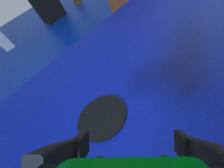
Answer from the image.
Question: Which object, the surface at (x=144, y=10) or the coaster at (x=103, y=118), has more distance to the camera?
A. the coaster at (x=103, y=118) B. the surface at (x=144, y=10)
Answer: B. the surface at (x=144, y=10)

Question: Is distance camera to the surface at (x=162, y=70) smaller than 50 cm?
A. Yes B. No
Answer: A. Yes

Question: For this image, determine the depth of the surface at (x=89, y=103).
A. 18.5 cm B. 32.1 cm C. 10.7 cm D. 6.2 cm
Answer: B. 32.1 cm

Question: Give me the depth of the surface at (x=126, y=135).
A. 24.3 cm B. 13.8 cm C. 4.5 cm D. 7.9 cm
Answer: A. 24.3 cm

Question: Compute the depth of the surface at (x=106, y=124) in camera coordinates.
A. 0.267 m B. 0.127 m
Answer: A. 0.267 m

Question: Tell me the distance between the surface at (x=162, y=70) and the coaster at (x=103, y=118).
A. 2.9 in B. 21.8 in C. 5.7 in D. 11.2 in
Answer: C. 5.7 in

